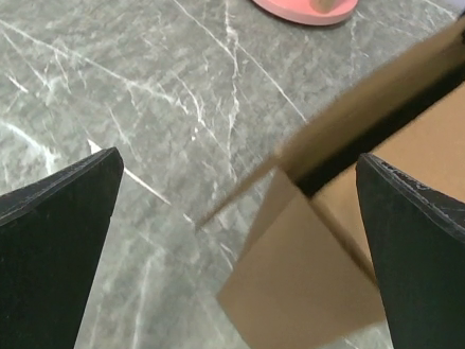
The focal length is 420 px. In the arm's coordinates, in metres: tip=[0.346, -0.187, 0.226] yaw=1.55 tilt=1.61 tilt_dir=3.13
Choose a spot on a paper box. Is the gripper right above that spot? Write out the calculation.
Paper box: at (300, 290)
Going straight down, the gripper lands at: (187, 324)
Gap right in the picture: about 0.052 m
Gap up in the picture: about -0.010 m, ignoring height (the point only appears above the landing spot because of the viewpoint)
Picture right, in the arm's axes = (cos(yaw), sin(yaw)) = (cos(1.55), sin(1.55)) = (0.021, 1.000)
Picture up, in the arm's axes = (-sin(yaw), cos(yaw)) = (-1.000, 0.021)
Move = gap right * picture right + gap up * picture up = 0.052 * (0.021, 1.000) + (-0.010) * (-1.000, 0.021) = (0.011, 0.052) m
Goal = tip + move = (0.346, -0.187) + (0.011, 0.052) = (0.357, -0.135) m
Length of the move = sqrt(0.011^2 + 0.052^2) = 0.053 m
Lined up (within 0.02 m)? 0.053 >= 0.02, so no
